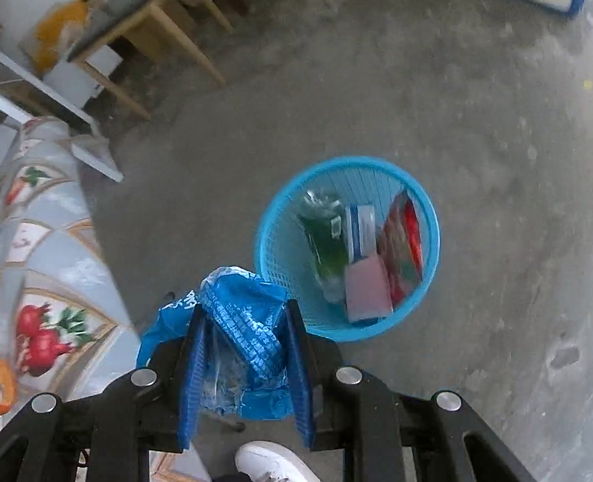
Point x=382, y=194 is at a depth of 47.9 centimeters.
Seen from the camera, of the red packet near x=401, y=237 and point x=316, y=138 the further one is point x=316, y=138.
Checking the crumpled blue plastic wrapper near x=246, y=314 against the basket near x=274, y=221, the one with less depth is the crumpled blue plastic wrapper.
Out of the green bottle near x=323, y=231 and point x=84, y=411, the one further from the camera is the green bottle near x=323, y=231.
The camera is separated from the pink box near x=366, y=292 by 48.5 centimeters.
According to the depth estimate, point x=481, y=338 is 51.3 centimeters from the camera.
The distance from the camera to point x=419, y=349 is 55.3 centimeters.
